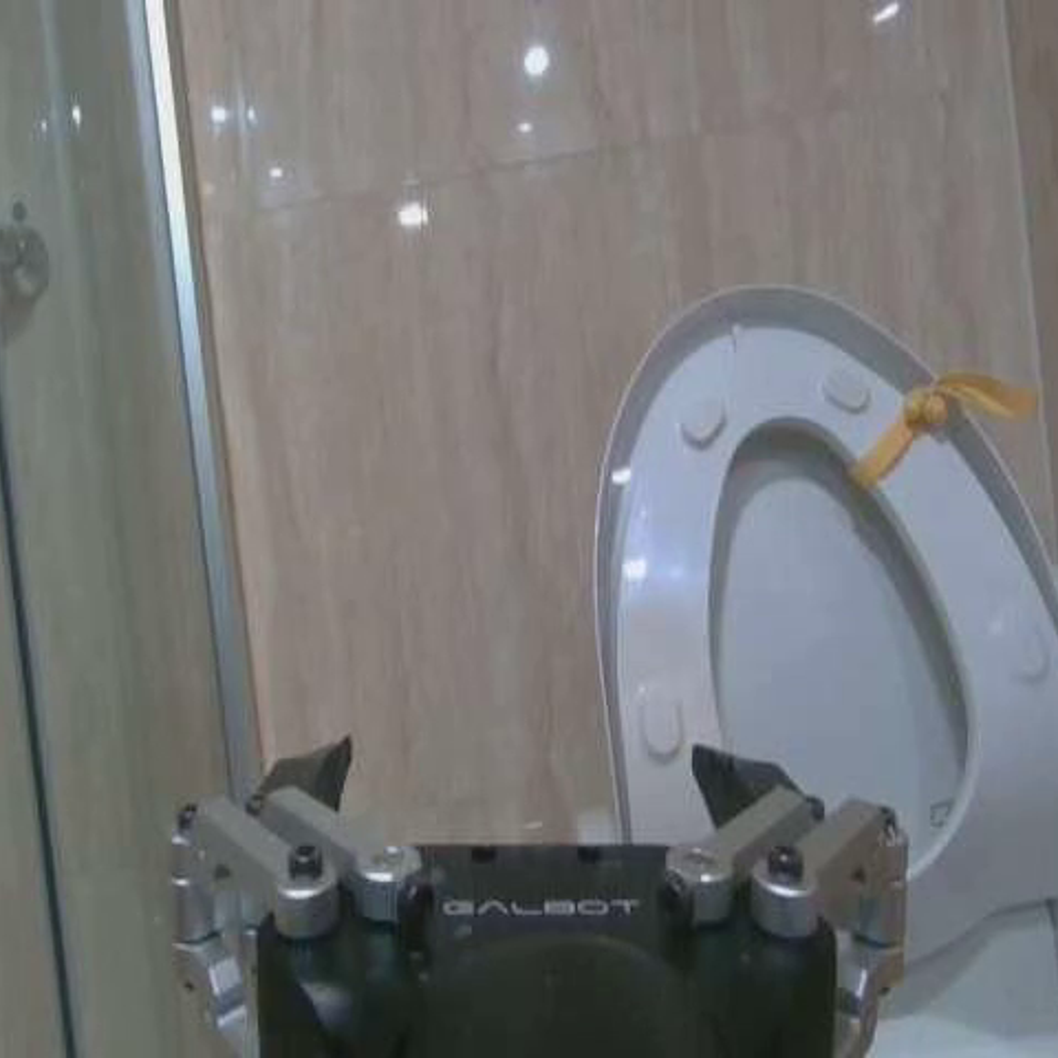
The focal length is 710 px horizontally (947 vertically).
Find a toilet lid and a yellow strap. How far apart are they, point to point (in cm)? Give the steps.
Toilet lid: pixel (869, 640), depth ~ 64.1 cm
Yellow strap: pixel (986, 395), depth ~ 61.3 cm
Difference in the image plane ~ 18.5 cm
Depth difference = 64.1 - 61.3 = 2.8 cm
Straight-line distance = sqrt(difference in the image plane**2 + depth difference**2) = sqrt(18.5**2 + 2.8**2) = 18.7 cm
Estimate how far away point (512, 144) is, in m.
0.923
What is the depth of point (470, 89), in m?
0.922
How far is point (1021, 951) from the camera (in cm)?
54.9
